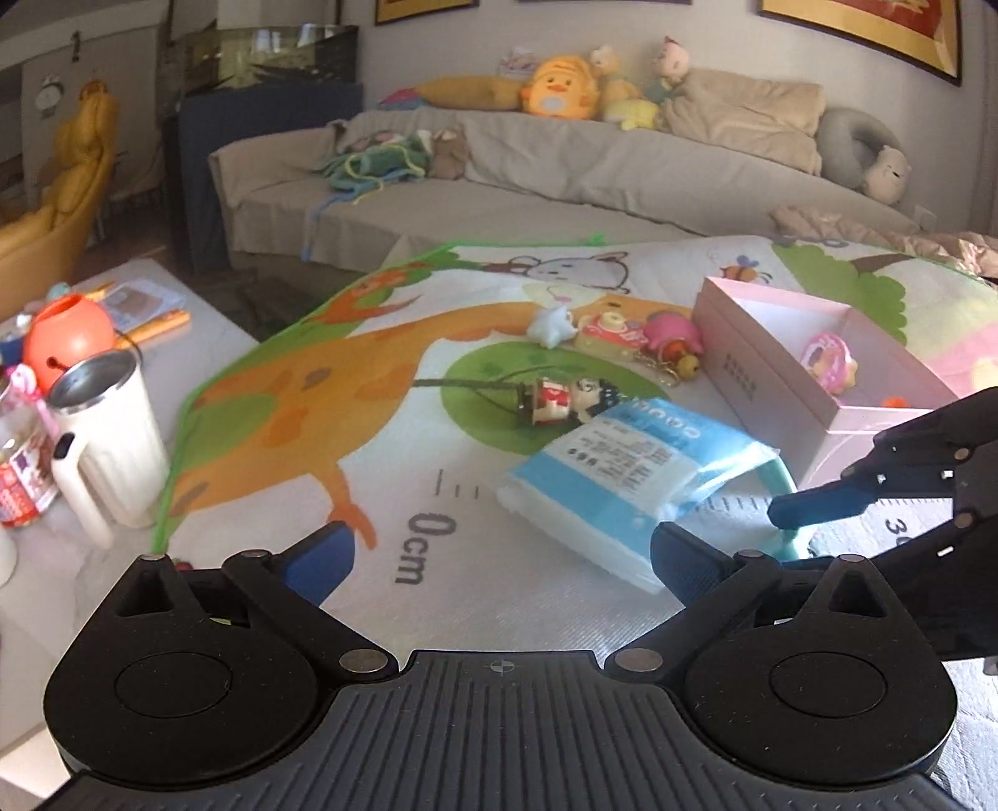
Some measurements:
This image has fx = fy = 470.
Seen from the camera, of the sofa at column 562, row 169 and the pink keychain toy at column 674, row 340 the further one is the sofa.
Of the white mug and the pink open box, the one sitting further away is the pink open box.
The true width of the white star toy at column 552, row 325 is 4.1 centimetres.
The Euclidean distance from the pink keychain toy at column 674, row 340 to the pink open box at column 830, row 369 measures 15.3 centimetres.
